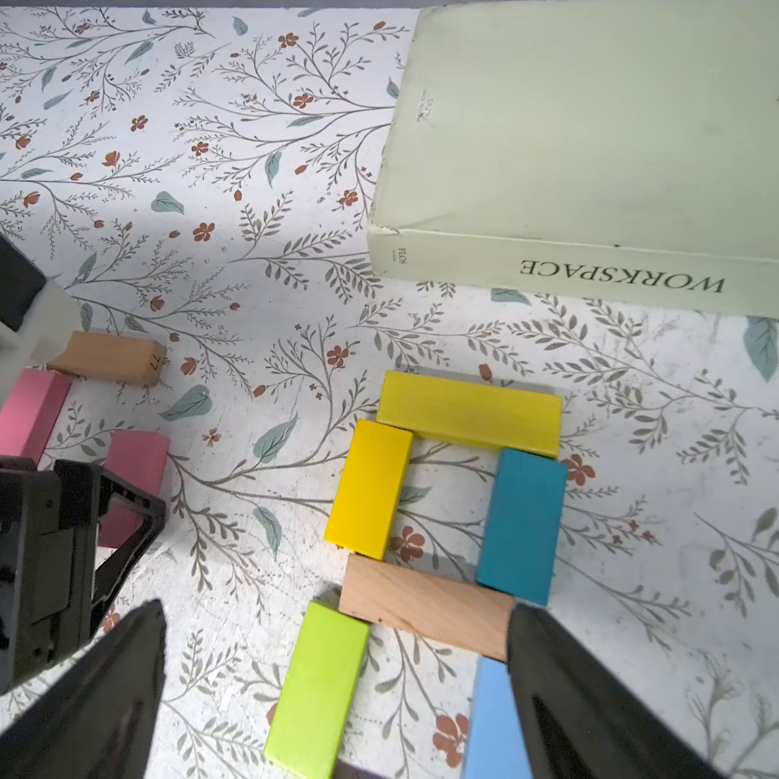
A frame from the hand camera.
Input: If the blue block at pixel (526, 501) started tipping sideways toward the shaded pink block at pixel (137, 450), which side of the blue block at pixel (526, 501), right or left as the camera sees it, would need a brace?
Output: left
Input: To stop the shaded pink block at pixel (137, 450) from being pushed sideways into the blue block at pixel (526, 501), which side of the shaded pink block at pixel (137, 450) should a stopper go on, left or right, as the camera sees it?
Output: right
